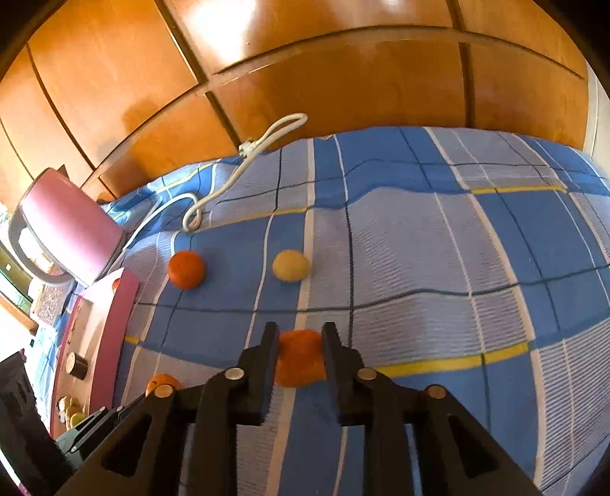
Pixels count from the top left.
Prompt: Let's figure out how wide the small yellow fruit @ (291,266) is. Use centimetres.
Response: Roughly 3.0 cm.

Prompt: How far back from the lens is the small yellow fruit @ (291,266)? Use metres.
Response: It's about 0.181 m away.

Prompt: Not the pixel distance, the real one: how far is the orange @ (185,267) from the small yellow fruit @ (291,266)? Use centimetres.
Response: Best guess: 10.7 cm.

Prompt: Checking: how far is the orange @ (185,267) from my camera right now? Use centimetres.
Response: I'd estimate 20.7 cm.

